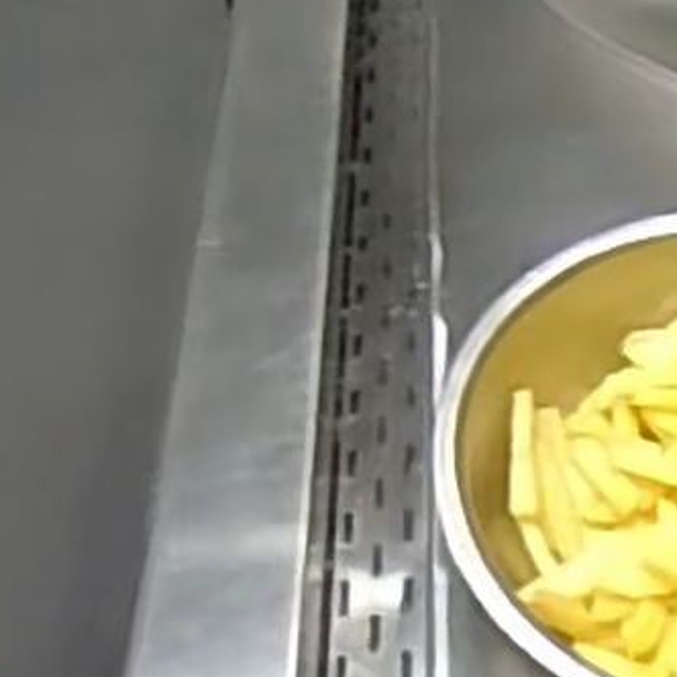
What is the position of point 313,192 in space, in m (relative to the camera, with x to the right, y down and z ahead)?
(-0.014, -0.079, 0.842)

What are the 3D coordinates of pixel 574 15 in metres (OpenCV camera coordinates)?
(0.166, -0.228, 1.079)

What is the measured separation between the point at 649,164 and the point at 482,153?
19.1 centimetres

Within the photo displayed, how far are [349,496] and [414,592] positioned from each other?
6.1 cm

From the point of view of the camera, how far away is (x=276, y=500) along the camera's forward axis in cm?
72.5

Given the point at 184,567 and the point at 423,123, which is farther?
the point at 423,123

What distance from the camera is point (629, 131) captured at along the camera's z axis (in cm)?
107.3

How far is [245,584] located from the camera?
2.291ft

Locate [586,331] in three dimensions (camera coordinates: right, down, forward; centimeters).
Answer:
(12.9, -0.4, 80.6)

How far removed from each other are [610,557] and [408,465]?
14.0 cm

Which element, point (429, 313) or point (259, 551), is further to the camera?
point (429, 313)

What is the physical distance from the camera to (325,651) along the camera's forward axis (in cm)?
72.0

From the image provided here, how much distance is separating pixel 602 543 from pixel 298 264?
22.1cm

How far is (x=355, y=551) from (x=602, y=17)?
0.478 m

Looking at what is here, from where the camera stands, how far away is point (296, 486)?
726mm

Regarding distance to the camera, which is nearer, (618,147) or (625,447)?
(625,447)

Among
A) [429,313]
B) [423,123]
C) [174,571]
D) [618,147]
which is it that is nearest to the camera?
[174,571]

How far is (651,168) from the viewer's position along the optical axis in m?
1.084

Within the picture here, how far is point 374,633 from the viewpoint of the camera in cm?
73.9

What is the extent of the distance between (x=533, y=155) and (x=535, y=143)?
0.011 meters

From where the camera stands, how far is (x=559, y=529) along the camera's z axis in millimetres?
727

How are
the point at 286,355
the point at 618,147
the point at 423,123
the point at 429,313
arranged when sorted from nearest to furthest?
the point at 286,355 < the point at 429,313 < the point at 423,123 < the point at 618,147

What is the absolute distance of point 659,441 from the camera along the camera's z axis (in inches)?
28.99
